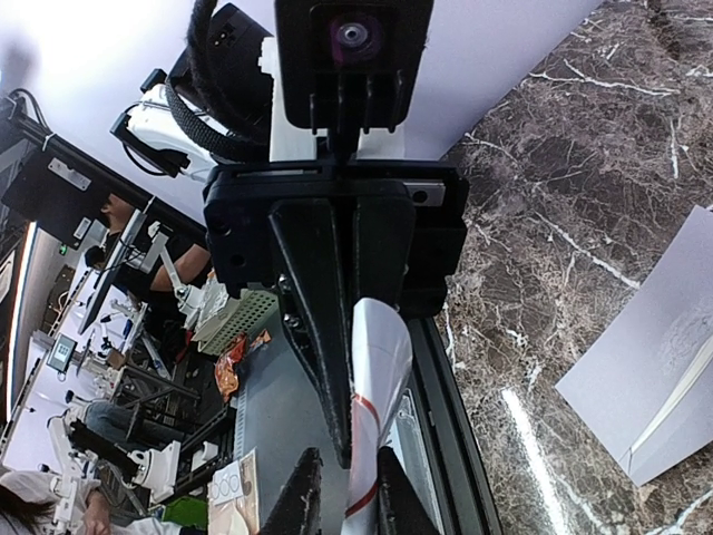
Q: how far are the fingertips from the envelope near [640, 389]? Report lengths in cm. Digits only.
27.3
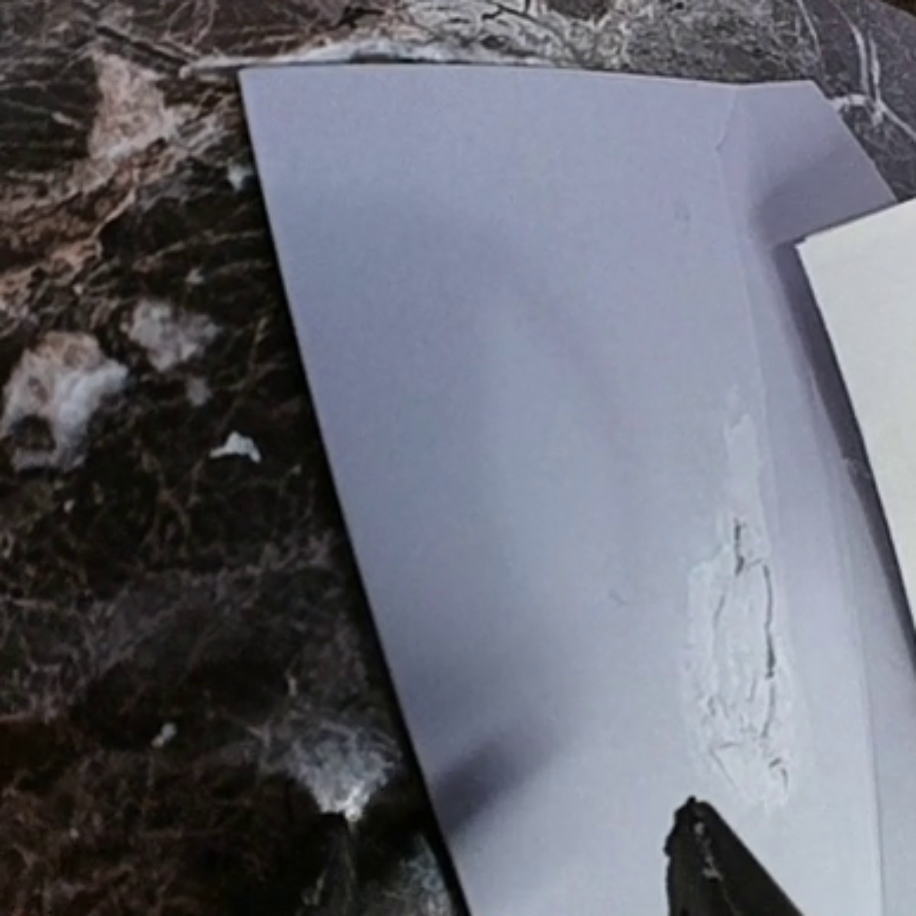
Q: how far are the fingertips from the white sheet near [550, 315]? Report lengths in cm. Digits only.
7.6
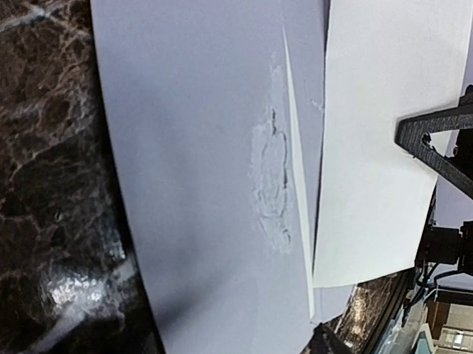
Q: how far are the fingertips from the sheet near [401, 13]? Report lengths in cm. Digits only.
17.1
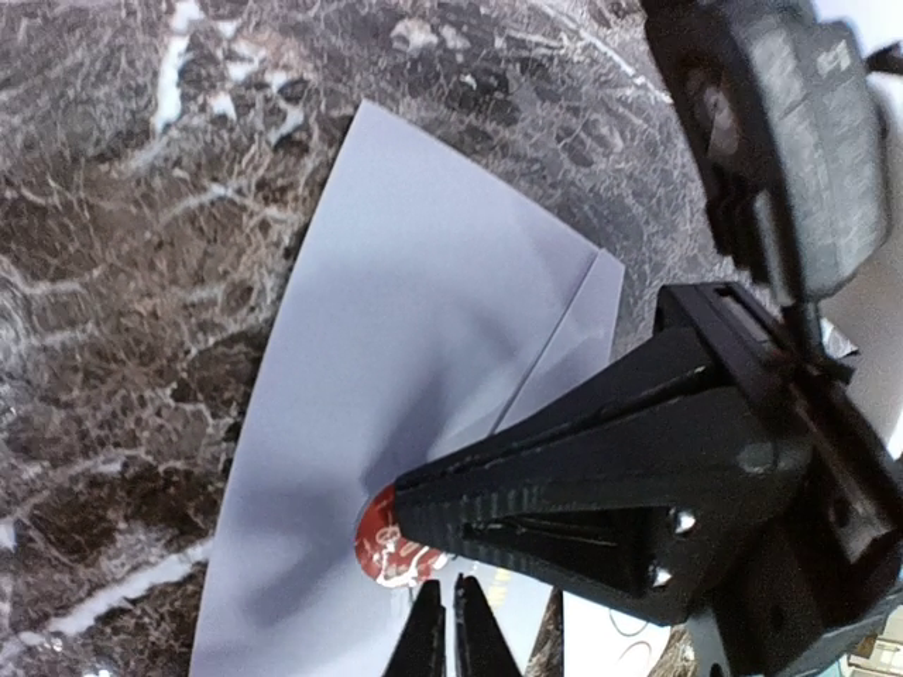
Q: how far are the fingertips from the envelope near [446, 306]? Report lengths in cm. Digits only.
7.2
